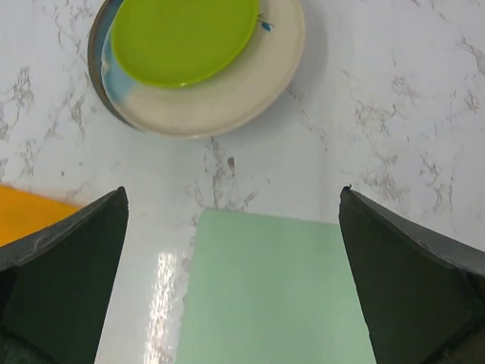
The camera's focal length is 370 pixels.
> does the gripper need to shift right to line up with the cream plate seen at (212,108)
Nope.
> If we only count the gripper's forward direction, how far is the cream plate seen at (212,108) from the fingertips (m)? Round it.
Around 0.17 m to go.
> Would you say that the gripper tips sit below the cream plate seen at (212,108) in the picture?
Yep.
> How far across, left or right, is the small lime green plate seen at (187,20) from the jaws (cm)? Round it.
Just about 5 cm left.
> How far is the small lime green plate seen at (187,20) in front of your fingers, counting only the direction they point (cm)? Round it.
The small lime green plate seen at (187,20) is 25 cm ahead.
